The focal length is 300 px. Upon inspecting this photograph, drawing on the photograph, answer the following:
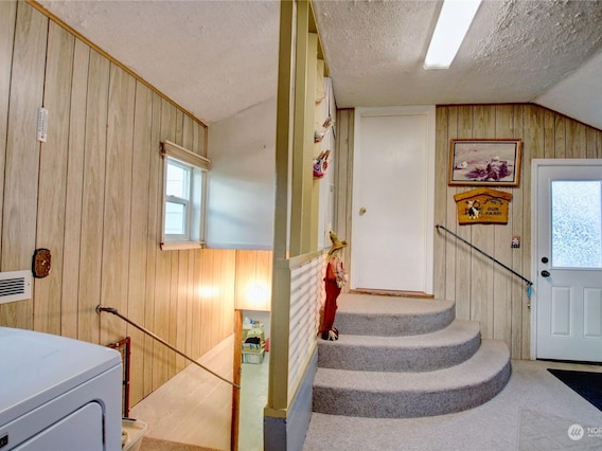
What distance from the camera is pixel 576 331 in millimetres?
3073

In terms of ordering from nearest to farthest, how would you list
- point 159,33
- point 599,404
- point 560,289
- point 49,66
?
1. point 49,66
2. point 159,33
3. point 599,404
4. point 560,289

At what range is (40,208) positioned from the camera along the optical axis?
1598mm

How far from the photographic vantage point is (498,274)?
325cm

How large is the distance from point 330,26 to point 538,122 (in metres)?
2.61

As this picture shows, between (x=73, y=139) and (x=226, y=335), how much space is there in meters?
2.77

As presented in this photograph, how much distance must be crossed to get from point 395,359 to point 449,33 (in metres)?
2.45

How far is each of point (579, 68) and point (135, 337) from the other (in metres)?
4.19

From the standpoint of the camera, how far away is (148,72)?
223 centimetres

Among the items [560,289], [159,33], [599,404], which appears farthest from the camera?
[560,289]

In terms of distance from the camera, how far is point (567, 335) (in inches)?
121

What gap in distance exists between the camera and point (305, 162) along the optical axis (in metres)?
2.00

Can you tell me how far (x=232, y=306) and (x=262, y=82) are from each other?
2.70 metres

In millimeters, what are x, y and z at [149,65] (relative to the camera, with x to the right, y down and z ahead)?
(-1065, -1137, 2159)

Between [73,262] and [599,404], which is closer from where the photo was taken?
[73,262]

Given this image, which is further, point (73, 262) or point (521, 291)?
point (521, 291)

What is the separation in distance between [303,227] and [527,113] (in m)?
3.00

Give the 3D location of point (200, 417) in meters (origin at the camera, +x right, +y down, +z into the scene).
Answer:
(-0.95, 1.83, 2.89)

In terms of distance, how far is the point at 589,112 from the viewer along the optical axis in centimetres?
289

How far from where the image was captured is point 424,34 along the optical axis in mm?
2179

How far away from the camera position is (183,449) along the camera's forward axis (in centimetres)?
208

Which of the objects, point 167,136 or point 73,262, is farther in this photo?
point 167,136

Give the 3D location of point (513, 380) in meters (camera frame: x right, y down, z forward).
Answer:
(1.90, 1.38, 2.65)
